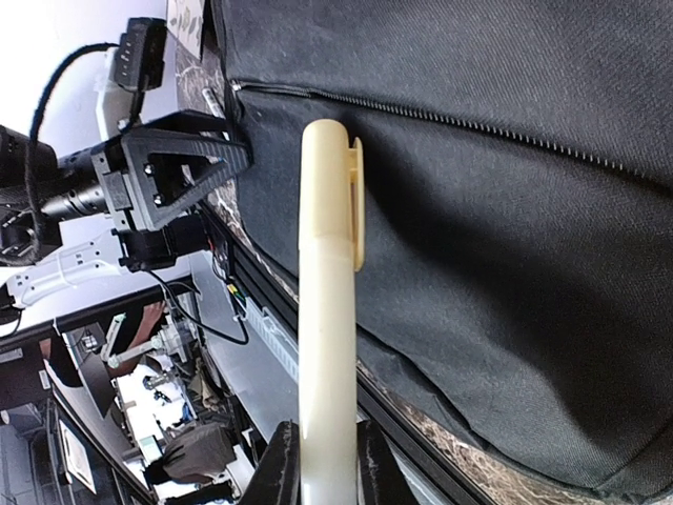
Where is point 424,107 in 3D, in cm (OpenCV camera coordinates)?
(2.4, -3.6, 8.3)

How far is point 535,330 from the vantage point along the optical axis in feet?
0.260

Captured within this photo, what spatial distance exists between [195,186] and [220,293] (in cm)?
43.3

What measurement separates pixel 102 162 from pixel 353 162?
0.181 metres

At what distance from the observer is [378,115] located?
98 mm

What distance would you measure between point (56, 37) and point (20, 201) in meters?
0.471

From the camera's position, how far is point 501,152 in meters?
0.071

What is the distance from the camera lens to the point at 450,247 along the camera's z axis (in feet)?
0.311

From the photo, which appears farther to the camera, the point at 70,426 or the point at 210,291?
the point at 70,426

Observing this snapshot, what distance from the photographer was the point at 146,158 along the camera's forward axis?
0.197 m

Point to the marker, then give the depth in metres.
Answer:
(328,316), 0.087 metres

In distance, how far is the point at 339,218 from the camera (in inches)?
3.68

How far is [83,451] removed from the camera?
4.100 meters

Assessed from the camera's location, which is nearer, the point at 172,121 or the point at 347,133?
the point at 347,133

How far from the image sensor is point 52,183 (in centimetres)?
21.1

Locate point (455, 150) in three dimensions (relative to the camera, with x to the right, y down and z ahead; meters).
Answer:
(0.031, -0.025, 0.081)
